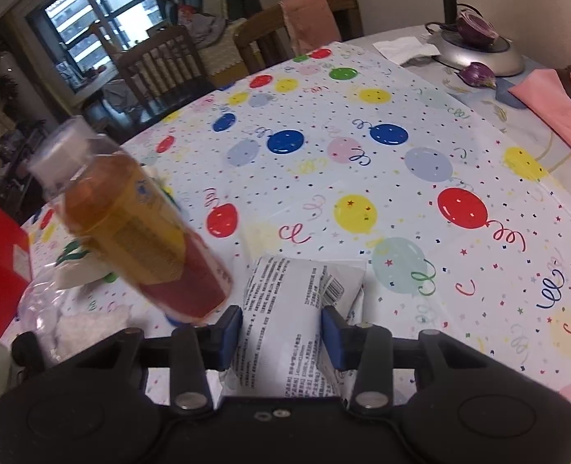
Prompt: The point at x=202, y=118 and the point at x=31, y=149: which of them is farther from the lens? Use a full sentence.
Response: Given the point at x=202, y=118 and the point at x=31, y=149, the farther one from the lens is the point at x=31, y=149.

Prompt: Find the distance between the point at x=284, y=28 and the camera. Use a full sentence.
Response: The point at x=284, y=28 lies at roughly 829 mm from the camera.

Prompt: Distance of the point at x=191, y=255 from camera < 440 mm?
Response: Yes

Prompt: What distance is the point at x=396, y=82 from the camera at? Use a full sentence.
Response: Along the camera's viewing axis, the point at x=396, y=82 is 365 mm out.

